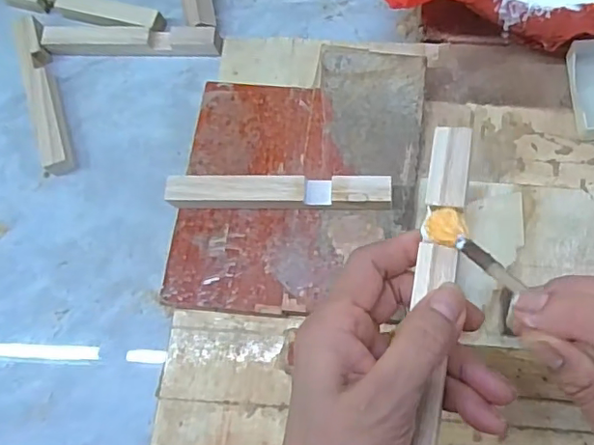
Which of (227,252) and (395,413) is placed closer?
(395,413)

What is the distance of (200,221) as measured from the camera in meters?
0.390

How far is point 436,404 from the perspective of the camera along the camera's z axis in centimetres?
21.3

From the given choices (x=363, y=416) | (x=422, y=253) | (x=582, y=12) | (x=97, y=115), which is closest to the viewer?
(x=363, y=416)

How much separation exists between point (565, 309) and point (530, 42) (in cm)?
28.2

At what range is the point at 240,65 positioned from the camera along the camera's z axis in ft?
1.458

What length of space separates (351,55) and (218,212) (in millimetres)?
153

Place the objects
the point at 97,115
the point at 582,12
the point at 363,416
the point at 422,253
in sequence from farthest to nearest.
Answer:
the point at 97,115 → the point at 582,12 → the point at 422,253 → the point at 363,416

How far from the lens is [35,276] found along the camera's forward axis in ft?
1.514

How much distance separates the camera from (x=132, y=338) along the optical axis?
43.6 centimetres

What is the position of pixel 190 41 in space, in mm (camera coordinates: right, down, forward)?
(-88, -156, 490)

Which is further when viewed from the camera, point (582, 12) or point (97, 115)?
point (97, 115)

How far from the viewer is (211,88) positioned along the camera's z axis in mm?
418

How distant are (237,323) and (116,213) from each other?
6.26 inches

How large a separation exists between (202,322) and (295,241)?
0.086m

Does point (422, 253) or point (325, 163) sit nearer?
point (422, 253)

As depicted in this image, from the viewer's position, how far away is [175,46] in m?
0.496

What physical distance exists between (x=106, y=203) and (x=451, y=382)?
13.45 inches

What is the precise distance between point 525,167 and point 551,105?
5.5 cm

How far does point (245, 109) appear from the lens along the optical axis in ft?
1.348

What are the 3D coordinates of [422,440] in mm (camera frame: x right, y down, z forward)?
(51, 88, 211)

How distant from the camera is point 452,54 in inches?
16.30

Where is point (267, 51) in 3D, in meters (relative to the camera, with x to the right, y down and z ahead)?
(-0.021, -0.137, 0.444)
